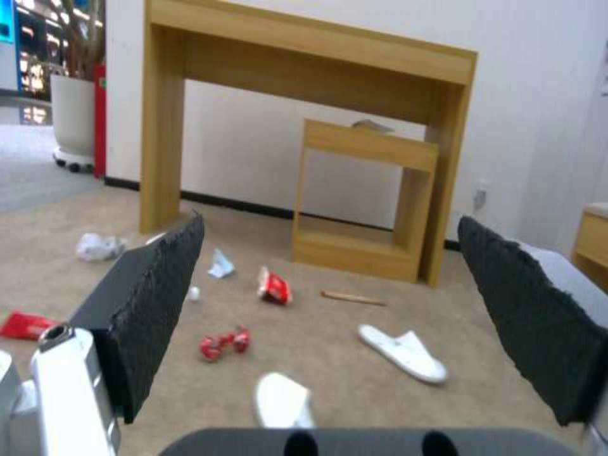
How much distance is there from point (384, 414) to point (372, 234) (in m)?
1.010

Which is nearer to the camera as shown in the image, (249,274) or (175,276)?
(175,276)

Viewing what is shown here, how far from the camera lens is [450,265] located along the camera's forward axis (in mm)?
1730

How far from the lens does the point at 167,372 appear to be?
2.286ft

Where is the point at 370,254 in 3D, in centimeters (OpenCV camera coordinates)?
(29.2, 8.7, 137.0)

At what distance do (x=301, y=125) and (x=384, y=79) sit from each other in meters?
0.567

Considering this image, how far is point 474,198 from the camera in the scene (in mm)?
1979

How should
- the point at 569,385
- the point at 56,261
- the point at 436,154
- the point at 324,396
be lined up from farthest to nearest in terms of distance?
the point at 436,154, the point at 56,261, the point at 324,396, the point at 569,385

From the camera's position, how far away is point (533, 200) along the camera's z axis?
6.491ft

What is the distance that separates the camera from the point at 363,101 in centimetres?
160.3

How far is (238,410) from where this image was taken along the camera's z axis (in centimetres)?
63.9

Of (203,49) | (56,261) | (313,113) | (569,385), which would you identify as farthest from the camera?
(313,113)

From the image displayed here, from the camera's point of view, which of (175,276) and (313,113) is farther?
(313,113)

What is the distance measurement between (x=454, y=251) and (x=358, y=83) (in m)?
1.055

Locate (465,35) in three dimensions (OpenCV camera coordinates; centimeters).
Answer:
(96.7, -87.1, 181.9)

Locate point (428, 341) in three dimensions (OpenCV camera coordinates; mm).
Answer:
(400, 275, 986)

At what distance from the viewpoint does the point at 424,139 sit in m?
1.615

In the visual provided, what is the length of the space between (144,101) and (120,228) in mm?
443

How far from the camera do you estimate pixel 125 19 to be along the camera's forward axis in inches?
71.20

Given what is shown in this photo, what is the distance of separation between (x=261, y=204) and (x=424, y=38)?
125.5cm

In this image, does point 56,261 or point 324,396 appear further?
point 56,261

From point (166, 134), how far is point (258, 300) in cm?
84.6

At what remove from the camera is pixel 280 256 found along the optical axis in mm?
1410
